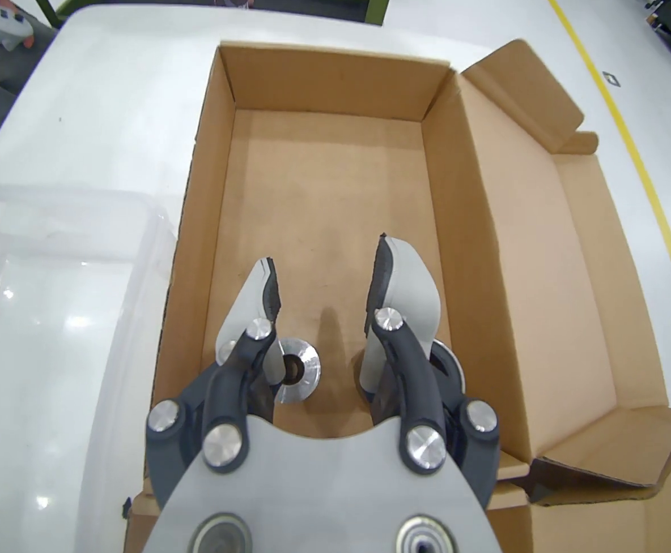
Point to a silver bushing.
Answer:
(301, 369)

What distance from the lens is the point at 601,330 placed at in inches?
11.16

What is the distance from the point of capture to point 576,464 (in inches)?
5.85

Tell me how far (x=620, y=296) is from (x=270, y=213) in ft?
1.301

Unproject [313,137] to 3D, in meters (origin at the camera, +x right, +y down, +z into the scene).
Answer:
(-0.025, -0.143, 0.270)

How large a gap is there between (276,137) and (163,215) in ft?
0.565

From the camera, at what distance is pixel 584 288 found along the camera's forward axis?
276mm

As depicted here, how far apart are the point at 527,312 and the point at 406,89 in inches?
9.09

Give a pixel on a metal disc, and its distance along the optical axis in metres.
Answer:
(450, 361), 0.152 metres

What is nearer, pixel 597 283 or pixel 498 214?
pixel 498 214

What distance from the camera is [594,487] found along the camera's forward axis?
0.462ft

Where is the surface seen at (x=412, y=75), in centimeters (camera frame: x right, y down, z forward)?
(7.2, -19.0, 23.9)

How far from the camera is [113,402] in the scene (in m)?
0.116

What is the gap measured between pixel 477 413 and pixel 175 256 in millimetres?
168

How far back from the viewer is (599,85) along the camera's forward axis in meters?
1.384

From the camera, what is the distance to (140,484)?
5.30 inches

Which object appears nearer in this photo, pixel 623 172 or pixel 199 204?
pixel 199 204

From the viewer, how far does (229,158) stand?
10.00 inches

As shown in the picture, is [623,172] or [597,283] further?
[623,172]
